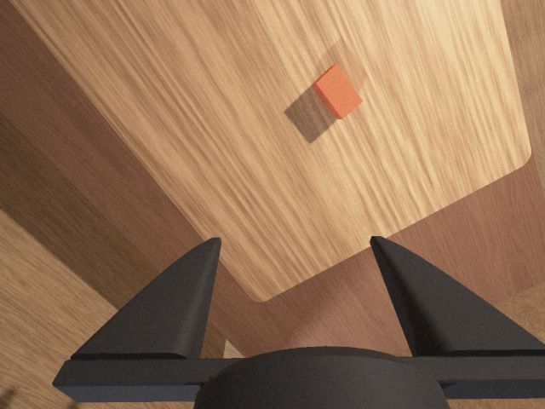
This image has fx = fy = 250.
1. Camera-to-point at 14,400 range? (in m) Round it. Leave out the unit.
0.30
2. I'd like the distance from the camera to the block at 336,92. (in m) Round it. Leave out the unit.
0.26
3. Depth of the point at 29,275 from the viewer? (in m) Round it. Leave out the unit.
0.38
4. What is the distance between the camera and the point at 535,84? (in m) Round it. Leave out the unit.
1.04
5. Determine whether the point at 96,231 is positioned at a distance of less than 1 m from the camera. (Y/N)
Y
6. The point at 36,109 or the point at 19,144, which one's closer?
point at 36,109
